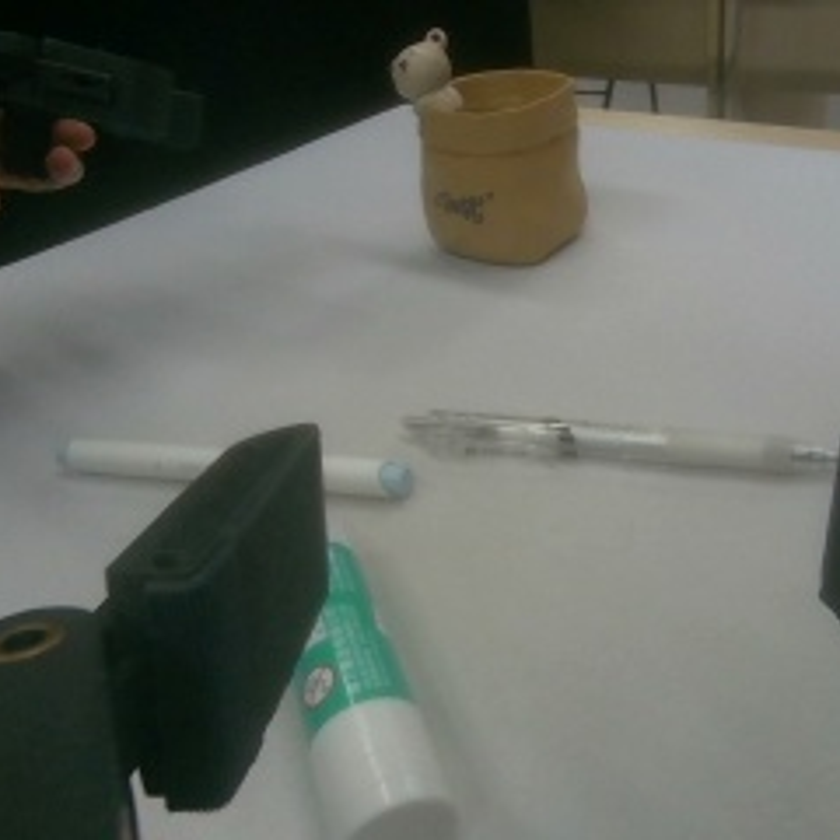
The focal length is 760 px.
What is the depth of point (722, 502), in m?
0.235
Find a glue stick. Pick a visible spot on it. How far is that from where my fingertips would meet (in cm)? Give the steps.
Where the fingertips would meet: at (566, 464), depth ≈ 11.2 cm
Glue stick: at (376, 771), depth ≈ 15.3 cm
Forward = object depth - fingertip depth = 15.3 - 11.2 = 4.1 cm
Right of the fingertips ≈ -3.5 cm
Down from the fingertips ≈ 6.4 cm
Straight-line distance = sqrt(forward^2 + right^2 + down^2) = sqrt(4.1^2 + (-3.5)^2 + 6.4^2) = 8.4 cm
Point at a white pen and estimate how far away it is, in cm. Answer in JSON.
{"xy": [355, 477], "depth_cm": 25.4}
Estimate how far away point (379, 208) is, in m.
0.480
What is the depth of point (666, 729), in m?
0.178
